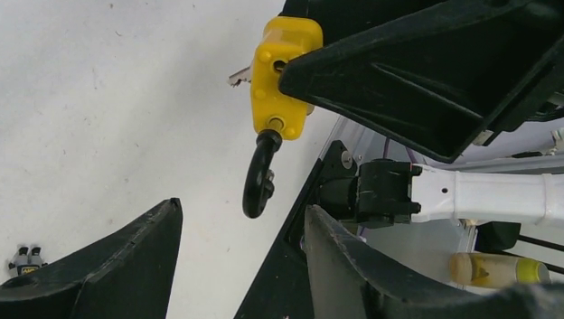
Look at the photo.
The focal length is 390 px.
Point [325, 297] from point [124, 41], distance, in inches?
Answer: Roughly 15.1 inches.
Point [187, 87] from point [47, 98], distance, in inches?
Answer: Roughly 6.0 inches.
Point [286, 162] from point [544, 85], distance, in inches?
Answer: Roughly 16.4 inches.
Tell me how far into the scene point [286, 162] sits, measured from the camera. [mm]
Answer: Roughly 556 millimetres.
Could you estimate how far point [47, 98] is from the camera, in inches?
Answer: Roughly 13.4 inches.
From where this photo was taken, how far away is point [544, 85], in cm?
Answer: Roughly 14.9 centimetres.
